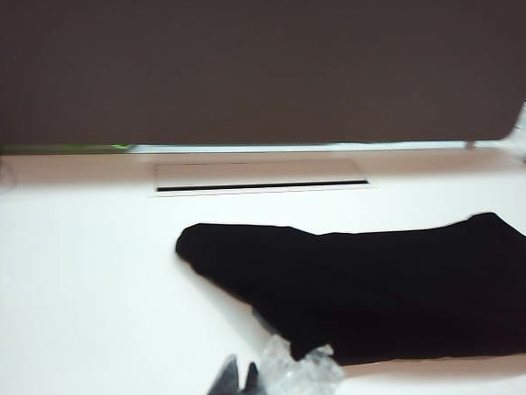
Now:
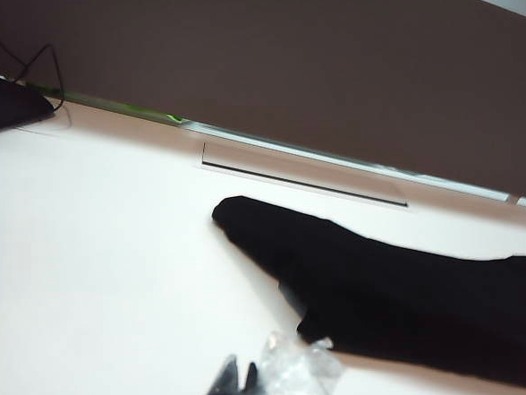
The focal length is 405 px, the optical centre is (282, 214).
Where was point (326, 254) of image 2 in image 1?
[290, 270]
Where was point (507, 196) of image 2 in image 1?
[462, 143]
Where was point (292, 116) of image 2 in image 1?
[237, 118]
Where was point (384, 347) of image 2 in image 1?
[357, 350]
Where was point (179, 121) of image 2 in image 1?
[125, 147]
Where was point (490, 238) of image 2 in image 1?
[451, 195]
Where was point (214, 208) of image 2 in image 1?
[176, 242]
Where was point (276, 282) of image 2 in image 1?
[249, 307]
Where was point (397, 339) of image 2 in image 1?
[368, 339]
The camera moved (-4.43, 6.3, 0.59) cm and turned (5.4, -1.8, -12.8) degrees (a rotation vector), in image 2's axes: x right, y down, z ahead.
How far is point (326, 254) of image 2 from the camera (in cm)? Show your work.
Match in image 1: (290, 270)
Lens distortion: small
With the camera's turn undone = (290, 270) rotated by (-5.4, 1.8, 12.8) degrees = (286, 311)
Shift in y = 311 - 254 = 57 px
Pixels from centre = 311 - 214 = 97 px
Depth = (focal length · move down - pixels from centre · move ahead) / shift = (405 · 6.3 - 97 · 0.59) / 57 = (2551.5 - 57.23) / 57 = 2494.27 / 57 = 43.8 cm
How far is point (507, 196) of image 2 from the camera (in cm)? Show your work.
Match in image 1: (462, 143)
Lens distortion: small
With the camera's turn undone = (462, 143) rotated by (-5.4, 1.8, 12.8) degrees = (483, 224)
Shift in y = 224 - 196 = 28 px
Pixels from centre = 224 - 214 = 10 px
Depth = (focal length · move down - pixels from centre · move ahead) / shift = (405 · 6.3 - 10 · 0.59) / 28 = (2551.5 - 5.9) / 28 = 2545.6 / 28 = 90.9 cm
